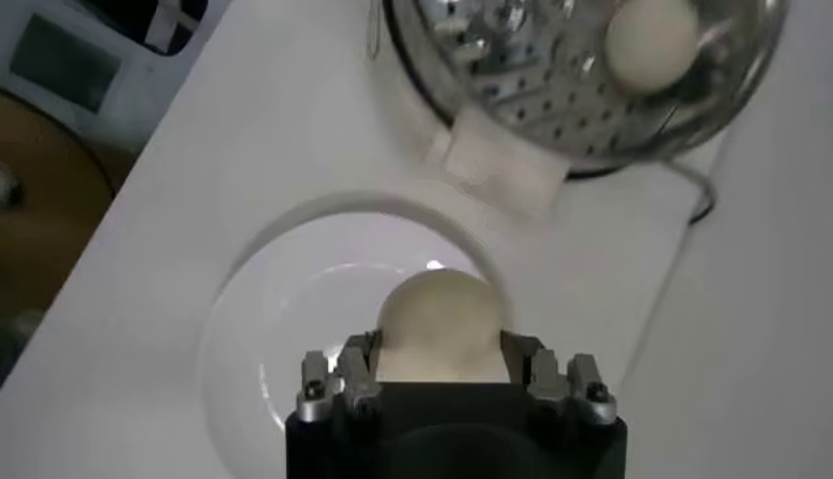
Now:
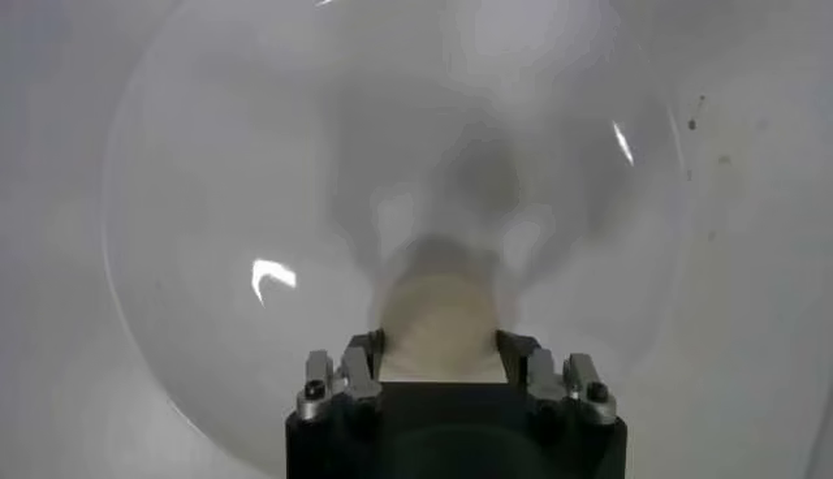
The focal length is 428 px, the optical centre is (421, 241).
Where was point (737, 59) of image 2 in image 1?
[551, 310]
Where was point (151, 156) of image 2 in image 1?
[239, 297]
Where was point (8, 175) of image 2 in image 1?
[153, 285]
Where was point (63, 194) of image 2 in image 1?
[178, 302]
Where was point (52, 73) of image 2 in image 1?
[198, 238]
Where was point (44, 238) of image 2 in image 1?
[159, 323]
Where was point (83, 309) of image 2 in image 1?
[165, 368]
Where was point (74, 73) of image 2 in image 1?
[209, 241]
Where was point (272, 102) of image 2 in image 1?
[310, 281]
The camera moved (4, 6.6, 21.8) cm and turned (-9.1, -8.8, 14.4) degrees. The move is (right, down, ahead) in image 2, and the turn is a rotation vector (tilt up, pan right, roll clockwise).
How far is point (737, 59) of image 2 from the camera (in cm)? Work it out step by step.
Same point in image 1: (551, 310)
Lens distortion: small
Corrected for the turn = (551, 310) rotated by (9.1, 8.8, -14.4) degrees = (631, 199)
Parallax in y = 199 − 59 = 140 px
Pixels from centre = 199 − 241 = -42 px
Depth = (focal length × move down − pixels from centre × move ahead) / parallax = (428 × 6.6 − (-42) × 21.8) / 140 = (2824.8 − (-915.6)) / 140 = 3740.4 / 140 = 26.7 cm
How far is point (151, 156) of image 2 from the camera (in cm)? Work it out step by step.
Same point in image 1: (239, 297)
Lens distortion: small
Corrected for the turn = (239, 297) rotated by (9.1, 8.8, -14.4) degrees = (324, 261)
Parallax in x = 324 − 151 = 173 px
Pixels from centre = 324 − 421 = -97 px
Depth = (focal length × move right − pixels from centre × move ahead) / parallax = (428 × 4 − (-97) × 21.8) / 173 = (1712 − (-2114.6)) / 173 = 3826.6 / 173 = 22.1 cm
